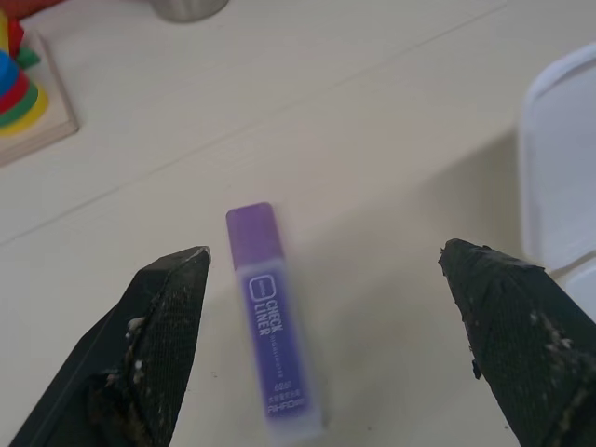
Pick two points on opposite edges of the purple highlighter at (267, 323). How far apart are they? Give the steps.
True span: about 2.2 cm
Opposite edges: (249, 328), (294, 317)
Span in pixels = sqrt((294 - 249)^2 + (328 - 317)^2) = 46 px
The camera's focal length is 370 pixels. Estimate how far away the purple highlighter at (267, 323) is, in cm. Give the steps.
Distance = focal length * true span / span in pixels = 370 * 2.2 / 46 = 17.7 cm
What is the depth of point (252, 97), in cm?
26.8
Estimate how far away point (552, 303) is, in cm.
6.5
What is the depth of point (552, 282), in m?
0.071
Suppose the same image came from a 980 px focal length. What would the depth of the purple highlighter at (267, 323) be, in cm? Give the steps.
Distance = focal length * true span / span in pixels = 980 * 2.2 / 46 = 46.9 cm
